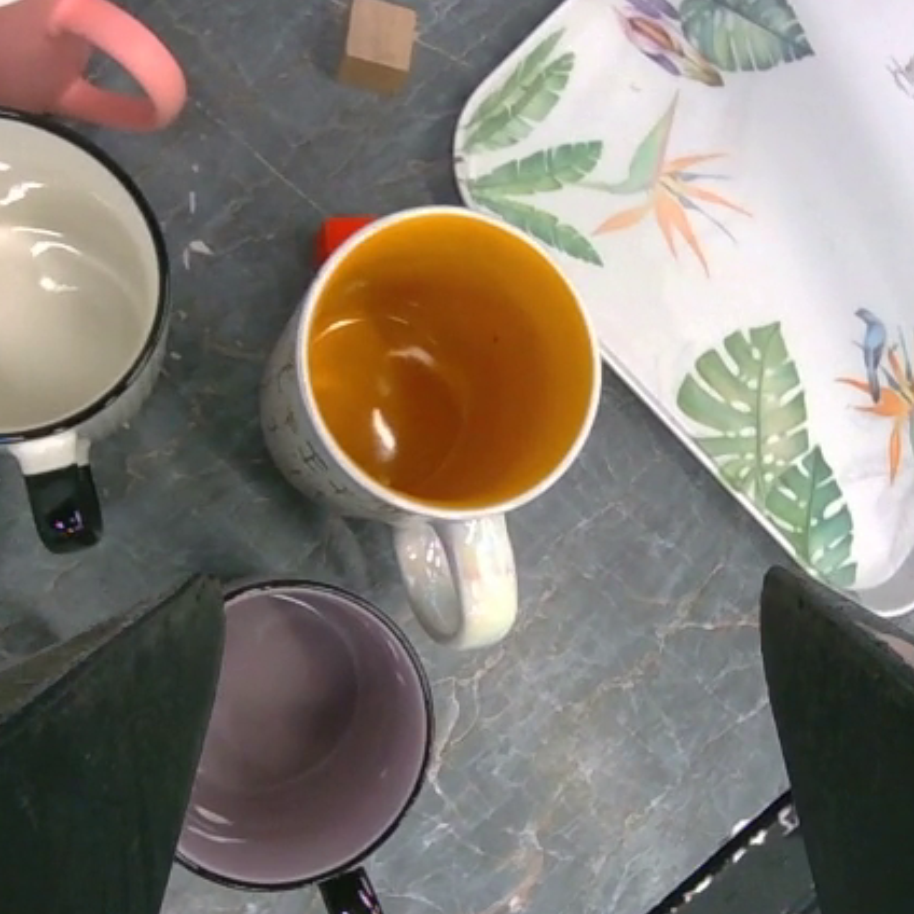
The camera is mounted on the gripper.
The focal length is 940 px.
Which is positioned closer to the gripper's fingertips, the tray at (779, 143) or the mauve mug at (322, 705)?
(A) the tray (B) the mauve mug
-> (B) the mauve mug
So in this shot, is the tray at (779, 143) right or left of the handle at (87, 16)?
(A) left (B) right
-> (B) right
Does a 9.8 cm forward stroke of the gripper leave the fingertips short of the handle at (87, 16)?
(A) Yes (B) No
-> (A) Yes
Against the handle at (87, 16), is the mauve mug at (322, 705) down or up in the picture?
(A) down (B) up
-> (A) down
